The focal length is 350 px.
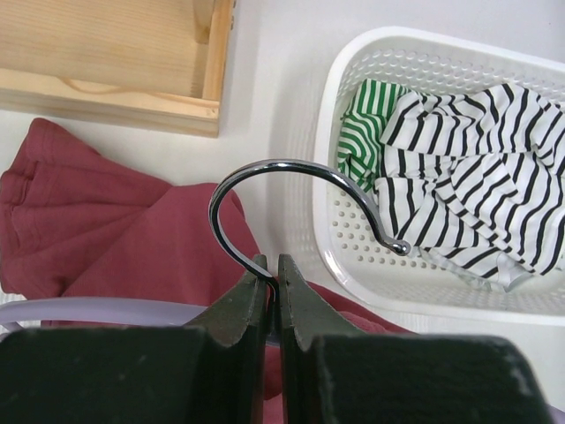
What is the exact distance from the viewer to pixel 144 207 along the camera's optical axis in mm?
305

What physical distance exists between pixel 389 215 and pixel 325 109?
0.397 feet

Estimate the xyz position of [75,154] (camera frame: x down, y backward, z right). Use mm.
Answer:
(-52, -291, -176)

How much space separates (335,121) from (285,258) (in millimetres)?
241

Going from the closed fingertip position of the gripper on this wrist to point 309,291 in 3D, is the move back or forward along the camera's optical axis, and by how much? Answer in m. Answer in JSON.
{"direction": "back", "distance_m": 0.047}

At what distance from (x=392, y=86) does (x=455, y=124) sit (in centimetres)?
6.8

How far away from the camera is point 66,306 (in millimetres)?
158

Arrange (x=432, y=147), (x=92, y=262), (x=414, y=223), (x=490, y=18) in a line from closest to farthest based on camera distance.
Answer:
(x=92, y=262)
(x=432, y=147)
(x=414, y=223)
(x=490, y=18)

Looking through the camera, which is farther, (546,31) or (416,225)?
(546,31)

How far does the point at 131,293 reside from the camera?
0.907 feet

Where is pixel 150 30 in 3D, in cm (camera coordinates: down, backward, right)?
(-18.2, -33.7, -13.0)

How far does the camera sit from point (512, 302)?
0.343 metres

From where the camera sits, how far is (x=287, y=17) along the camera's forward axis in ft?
1.221

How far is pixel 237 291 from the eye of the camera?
10.2 cm

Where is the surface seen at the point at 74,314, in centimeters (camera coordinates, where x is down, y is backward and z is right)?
(4.5, -15.3, -9.3)

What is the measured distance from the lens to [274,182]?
350 millimetres

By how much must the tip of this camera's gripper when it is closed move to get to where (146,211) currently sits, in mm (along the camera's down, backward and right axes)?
(-23, -145, -111)

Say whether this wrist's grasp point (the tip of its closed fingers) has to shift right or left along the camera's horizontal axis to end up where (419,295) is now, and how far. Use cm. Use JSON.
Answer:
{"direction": "right", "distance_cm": 12.4}

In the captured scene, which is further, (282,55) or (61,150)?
(282,55)

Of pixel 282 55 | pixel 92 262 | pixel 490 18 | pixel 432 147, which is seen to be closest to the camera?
pixel 92 262

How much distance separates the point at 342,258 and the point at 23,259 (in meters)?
0.277

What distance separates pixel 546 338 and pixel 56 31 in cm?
60.8

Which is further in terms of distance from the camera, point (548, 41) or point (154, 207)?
point (548, 41)

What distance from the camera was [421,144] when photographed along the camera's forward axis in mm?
309

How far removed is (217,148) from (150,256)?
12.4 centimetres

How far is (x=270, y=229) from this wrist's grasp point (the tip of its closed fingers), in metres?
0.195

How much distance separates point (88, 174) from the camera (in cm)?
30.3
